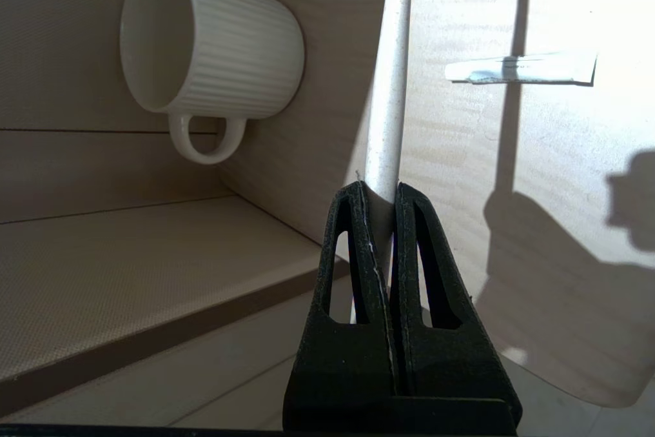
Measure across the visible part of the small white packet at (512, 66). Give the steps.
Real size ≈ 7.5 cm
Endpoints: (446, 66), (595, 67)
Size in the image = √((595 - 446)² + (67 - 66)²) = 149 px
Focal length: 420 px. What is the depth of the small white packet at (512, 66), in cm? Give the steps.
Distance = focal length × real size / size in the image = 420 × 7.5 / 149 = 21.1 cm
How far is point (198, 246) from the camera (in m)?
0.28
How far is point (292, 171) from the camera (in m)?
0.33
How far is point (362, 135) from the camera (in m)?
0.29
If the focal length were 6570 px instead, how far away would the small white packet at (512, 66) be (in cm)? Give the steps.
Distance = focal length × real size / size in the image = 6570 × 7.5 / 149 = 330.7 cm
